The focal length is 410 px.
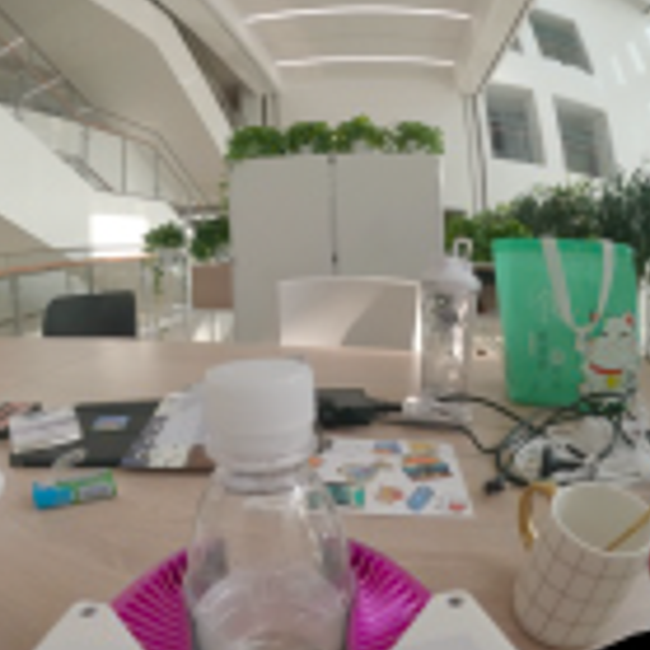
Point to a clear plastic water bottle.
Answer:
(264, 563)

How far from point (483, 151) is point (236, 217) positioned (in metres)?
5.750

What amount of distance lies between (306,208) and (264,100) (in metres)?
5.690

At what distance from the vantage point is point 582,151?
596.0 cm

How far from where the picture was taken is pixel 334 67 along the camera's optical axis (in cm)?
675.5

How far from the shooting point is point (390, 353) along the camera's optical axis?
89.1 cm

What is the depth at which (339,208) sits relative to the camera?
2758 millimetres

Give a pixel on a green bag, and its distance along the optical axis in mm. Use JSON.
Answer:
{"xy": [568, 320], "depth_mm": 520}

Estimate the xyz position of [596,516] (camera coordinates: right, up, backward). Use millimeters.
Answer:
(193, -119, -208)

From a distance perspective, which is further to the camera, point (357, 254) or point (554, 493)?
point (357, 254)

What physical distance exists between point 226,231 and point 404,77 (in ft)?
19.519

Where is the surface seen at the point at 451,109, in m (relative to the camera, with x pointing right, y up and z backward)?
(2.463, 4.097, -6.635)

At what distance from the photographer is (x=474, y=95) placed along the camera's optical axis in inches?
252.79

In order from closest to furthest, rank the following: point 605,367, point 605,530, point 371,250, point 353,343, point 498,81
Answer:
point 605,530, point 605,367, point 353,343, point 371,250, point 498,81

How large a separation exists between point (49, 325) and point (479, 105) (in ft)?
25.323

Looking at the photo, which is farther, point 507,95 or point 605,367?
point 507,95

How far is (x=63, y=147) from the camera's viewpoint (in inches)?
160.29

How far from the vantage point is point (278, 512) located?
0.088 m

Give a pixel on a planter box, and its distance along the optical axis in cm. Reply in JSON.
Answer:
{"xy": [381, 222], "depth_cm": 275.5}

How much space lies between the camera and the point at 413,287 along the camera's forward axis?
0.979m

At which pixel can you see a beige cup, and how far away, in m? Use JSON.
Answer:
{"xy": [591, 563], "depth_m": 0.148}
